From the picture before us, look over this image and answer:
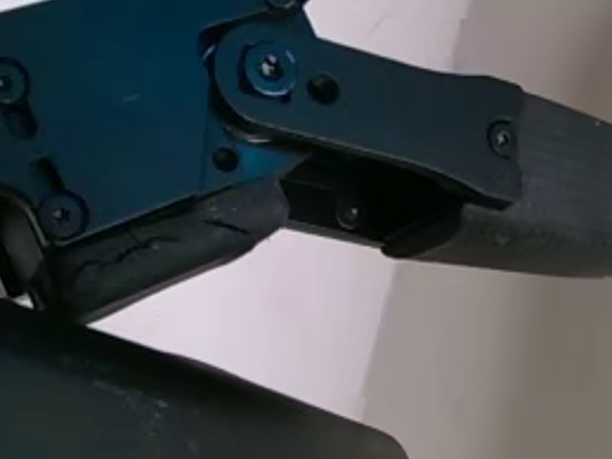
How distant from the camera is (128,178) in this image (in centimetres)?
8.4

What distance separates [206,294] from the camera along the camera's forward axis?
0.493m

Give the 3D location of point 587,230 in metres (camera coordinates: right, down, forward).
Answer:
(0.032, 0.000, 0.104)

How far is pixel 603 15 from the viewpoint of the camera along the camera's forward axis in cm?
99.1

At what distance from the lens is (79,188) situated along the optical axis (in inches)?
3.23

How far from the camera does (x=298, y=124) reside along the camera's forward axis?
90 mm

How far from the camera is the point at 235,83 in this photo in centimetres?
8.9

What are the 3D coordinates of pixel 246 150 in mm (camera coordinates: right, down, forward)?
(-6, -8, 90)

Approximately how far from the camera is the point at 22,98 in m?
0.082

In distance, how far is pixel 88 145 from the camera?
83 mm

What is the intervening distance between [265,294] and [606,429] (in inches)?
14.81

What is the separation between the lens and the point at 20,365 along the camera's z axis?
0.063 metres

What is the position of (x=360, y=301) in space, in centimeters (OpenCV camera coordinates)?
(4.5, 6.0, 77.6)
